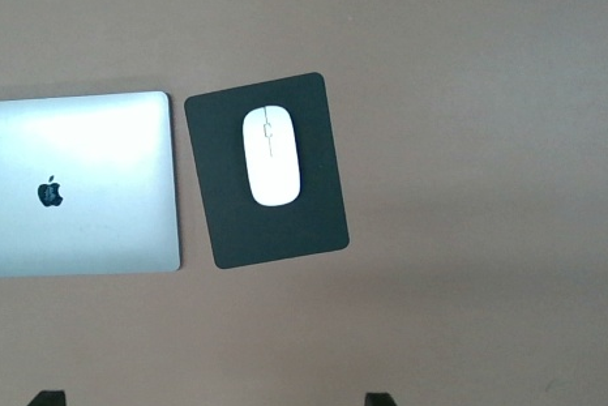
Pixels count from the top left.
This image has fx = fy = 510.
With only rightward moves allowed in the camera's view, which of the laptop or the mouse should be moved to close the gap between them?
the laptop
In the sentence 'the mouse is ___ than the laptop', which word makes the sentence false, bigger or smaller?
bigger
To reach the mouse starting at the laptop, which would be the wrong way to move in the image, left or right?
left
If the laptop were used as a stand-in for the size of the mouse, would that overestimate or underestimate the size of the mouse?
overestimate
